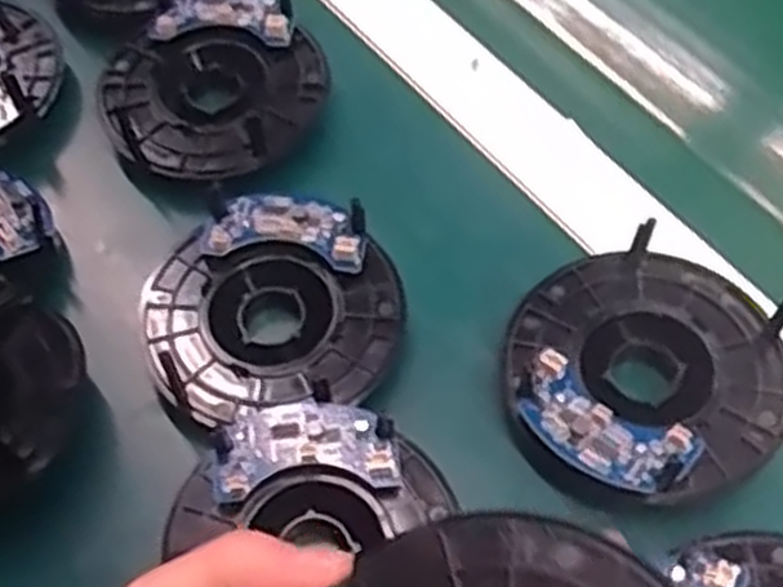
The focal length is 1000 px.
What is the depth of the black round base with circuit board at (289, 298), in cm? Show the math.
Edges: (139, 312), (406, 312)
Physical span ≈ 10.5 cm
Span in the image = 406 - 139 = 267 px
Depth = focal length × physical span / span in the image = 1000 × 10.5 / 267 = 39.3 cm
